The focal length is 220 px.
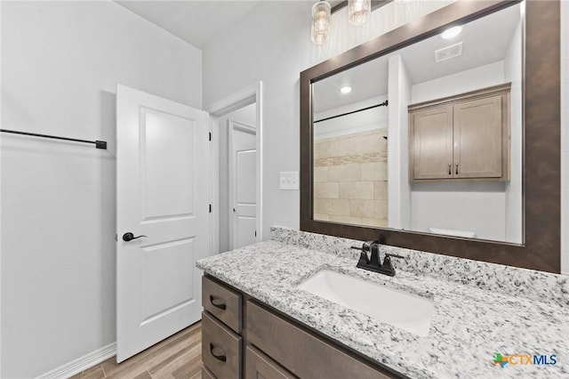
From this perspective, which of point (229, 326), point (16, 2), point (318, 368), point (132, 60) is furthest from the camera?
point (132, 60)

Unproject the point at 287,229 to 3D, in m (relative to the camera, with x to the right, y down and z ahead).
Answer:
(0.02, 0.26, 1.41)

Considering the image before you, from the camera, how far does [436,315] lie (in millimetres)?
610

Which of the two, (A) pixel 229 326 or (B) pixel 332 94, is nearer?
(A) pixel 229 326

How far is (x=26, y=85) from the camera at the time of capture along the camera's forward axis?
1312 millimetres

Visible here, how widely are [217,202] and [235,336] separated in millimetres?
1521

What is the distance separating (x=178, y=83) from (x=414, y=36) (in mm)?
1940

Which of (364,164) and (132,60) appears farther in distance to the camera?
(132,60)

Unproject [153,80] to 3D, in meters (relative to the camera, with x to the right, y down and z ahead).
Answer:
(-1.13, -0.94, 1.87)

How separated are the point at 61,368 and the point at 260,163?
1850 millimetres

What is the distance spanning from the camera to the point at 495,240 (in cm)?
77

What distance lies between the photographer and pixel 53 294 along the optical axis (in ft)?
4.54

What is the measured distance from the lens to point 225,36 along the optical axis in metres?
1.92

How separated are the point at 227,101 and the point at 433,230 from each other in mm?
1764

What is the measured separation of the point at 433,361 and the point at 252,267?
686 millimetres

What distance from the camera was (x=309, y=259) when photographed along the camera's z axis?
1081mm

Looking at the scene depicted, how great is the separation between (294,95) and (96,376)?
224 centimetres

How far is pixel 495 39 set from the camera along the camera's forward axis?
777 millimetres

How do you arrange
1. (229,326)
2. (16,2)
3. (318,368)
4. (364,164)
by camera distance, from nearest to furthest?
(318,368)
(229,326)
(364,164)
(16,2)

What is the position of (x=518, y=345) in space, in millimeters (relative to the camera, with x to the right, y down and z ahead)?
(527, 351, 490)

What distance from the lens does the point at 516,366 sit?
17.1 inches

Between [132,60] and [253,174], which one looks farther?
[253,174]

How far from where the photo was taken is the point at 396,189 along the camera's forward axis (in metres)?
0.99
